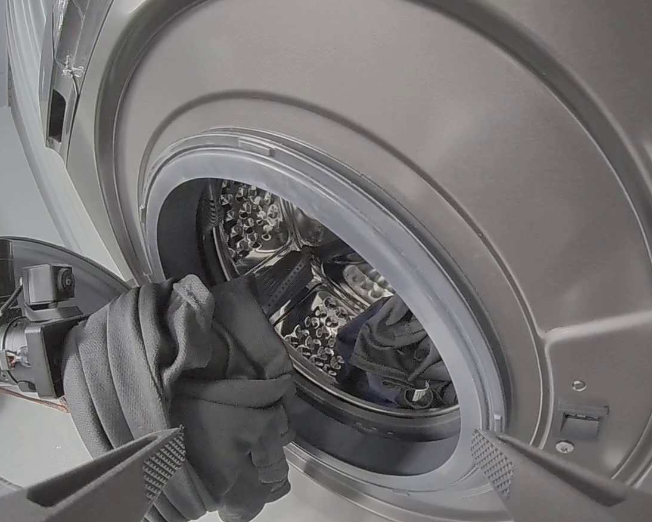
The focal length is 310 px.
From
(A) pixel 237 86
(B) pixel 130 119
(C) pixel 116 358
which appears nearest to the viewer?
(A) pixel 237 86

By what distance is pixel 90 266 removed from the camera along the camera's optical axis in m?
0.30

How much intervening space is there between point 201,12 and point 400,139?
0.326 ft

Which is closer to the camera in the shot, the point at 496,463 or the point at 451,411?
the point at 496,463

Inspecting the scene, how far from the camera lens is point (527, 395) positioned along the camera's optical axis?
0.11m

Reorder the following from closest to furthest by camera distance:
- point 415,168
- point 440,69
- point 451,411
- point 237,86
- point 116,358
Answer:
point 440,69
point 415,168
point 237,86
point 116,358
point 451,411

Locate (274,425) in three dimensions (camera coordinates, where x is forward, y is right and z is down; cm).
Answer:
(20.5, -3.7, 11.9)

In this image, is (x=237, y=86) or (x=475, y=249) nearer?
(x=475, y=249)

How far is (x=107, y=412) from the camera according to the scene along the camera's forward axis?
0.477 feet

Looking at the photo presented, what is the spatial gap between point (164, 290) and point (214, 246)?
6.13 inches

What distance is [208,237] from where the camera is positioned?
0.32 meters

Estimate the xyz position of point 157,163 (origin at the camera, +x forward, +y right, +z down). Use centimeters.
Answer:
(18.4, -11.0, -6.5)

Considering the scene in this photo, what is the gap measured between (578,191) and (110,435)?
0.783ft

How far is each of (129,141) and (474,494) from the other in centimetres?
35.9

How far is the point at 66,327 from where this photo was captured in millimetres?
174

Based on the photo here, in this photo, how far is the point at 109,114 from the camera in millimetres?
191

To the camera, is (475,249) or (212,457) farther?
(212,457)

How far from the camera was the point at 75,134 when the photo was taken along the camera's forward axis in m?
0.25

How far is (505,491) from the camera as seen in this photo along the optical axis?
72 millimetres

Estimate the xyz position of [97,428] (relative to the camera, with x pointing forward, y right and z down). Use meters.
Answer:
(0.143, -0.137, 0.099)

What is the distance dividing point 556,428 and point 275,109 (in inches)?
7.11

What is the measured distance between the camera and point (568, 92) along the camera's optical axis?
0.06 meters
